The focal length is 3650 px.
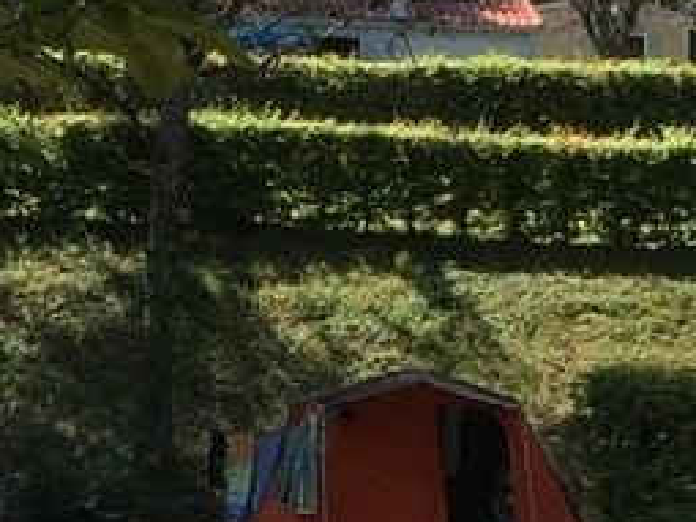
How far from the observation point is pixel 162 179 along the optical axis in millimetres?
26394

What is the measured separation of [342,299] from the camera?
29664 mm

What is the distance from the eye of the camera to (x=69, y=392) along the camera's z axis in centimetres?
2763

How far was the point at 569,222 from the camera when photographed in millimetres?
31298

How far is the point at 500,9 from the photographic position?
57680 mm

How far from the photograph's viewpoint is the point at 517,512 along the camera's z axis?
73.0 feet

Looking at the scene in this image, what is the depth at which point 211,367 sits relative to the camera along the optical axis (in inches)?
1116

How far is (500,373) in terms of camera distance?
28718 mm
